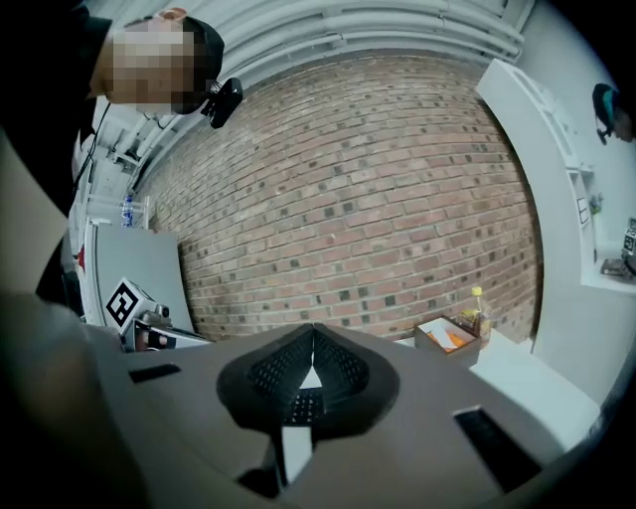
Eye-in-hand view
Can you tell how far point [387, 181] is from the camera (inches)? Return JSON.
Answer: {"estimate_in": 22.1}
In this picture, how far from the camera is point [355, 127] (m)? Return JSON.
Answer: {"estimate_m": 0.585}
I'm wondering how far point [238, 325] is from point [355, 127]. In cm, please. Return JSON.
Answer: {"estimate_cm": 118.0}
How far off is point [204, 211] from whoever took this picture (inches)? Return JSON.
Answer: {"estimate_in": 30.9}
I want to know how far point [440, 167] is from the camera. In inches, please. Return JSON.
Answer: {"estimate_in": 19.8}
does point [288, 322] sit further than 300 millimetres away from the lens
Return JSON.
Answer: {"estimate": true}
